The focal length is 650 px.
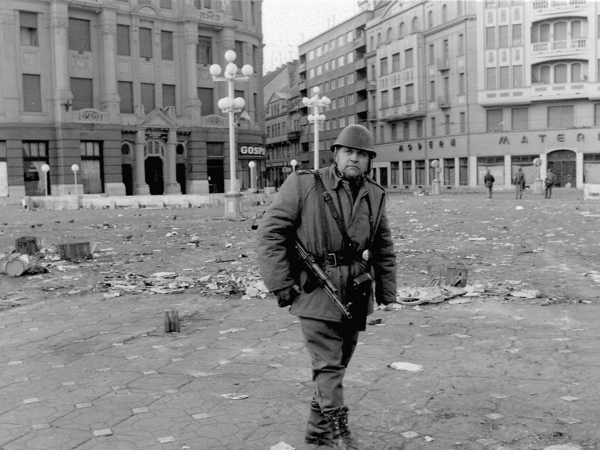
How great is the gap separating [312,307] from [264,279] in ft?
1.06

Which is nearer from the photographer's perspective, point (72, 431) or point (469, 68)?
point (72, 431)

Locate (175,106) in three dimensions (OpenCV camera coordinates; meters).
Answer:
(-8.47, -8.00, 43.96)

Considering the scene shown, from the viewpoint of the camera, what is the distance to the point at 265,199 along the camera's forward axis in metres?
33.2

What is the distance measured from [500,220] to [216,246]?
949cm

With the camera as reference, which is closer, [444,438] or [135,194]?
[444,438]

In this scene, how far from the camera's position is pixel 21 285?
9.98 meters

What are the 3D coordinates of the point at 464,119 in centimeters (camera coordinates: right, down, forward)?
(1422, -914, 5662)

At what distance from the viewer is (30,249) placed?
41.6 feet

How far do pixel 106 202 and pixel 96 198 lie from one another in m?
0.67

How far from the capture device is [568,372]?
511 centimetres

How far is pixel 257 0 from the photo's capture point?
49.4m

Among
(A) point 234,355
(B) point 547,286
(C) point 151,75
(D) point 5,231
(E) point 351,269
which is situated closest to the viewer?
(E) point 351,269

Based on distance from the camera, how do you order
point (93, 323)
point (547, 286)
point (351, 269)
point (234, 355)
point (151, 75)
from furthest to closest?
point (151, 75), point (547, 286), point (93, 323), point (234, 355), point (351, 269)

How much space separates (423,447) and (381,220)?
1.37 meters

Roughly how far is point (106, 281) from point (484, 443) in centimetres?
735

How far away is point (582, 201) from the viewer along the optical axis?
30.7 m

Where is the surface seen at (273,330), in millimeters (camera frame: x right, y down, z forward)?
(-271, 1093, 6777)

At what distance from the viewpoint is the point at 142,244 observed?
14937 millimetres

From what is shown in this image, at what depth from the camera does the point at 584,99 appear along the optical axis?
168 ft

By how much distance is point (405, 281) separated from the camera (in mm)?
9432

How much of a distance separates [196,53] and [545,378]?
42.9 m
